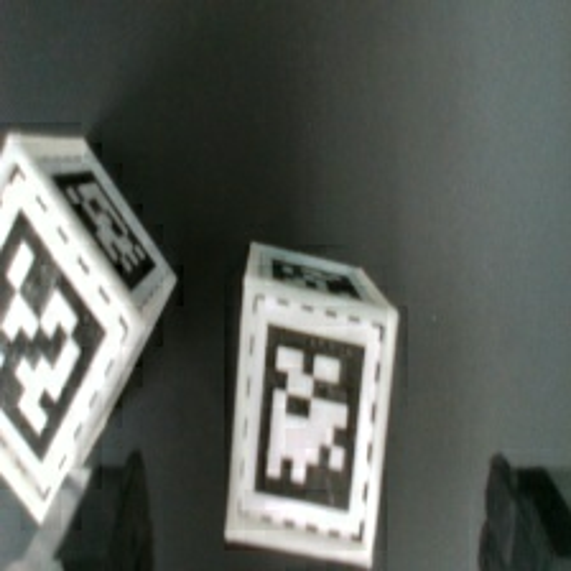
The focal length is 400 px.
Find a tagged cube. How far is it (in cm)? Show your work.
Position in the image: (317, 337)
Edge pixels: (235, 397), (385, 412)
Apparent span = sqrt((385 - 235)**2 + (412 - 397)**2) = 151 px
Actual span ~ 3.0 cm
Distance = focal length * actual span / apparent span = 400 * 3.0 / 151 = 7.9 cm
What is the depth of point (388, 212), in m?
0.108
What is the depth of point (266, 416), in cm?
7.9
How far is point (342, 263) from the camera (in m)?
0.108
